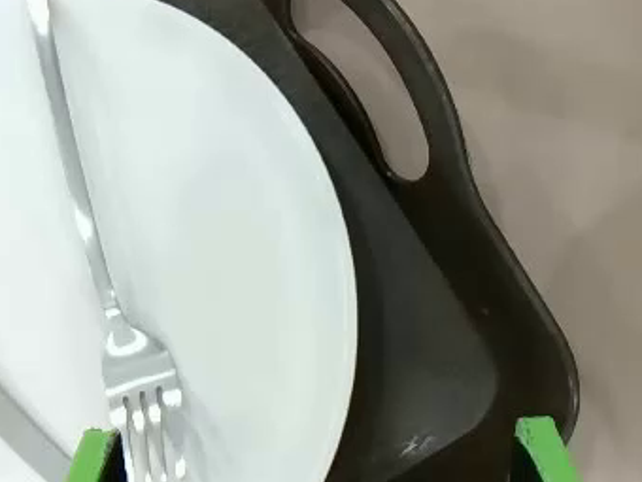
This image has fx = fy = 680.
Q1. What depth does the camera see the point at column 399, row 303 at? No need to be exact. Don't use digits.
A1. Two hundred thirty-eight millimetres

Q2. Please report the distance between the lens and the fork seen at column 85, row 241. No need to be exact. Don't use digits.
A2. Two hundred thirty millimetres

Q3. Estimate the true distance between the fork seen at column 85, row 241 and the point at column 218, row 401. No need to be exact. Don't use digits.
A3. Seventy-two millimetres

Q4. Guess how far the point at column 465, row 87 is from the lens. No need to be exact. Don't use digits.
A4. Two hundred forty-four millimetres

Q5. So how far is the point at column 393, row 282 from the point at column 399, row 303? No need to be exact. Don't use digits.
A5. Eight millimetres

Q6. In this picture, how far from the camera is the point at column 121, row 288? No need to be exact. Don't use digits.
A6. Two hundred thirty-three millimetres

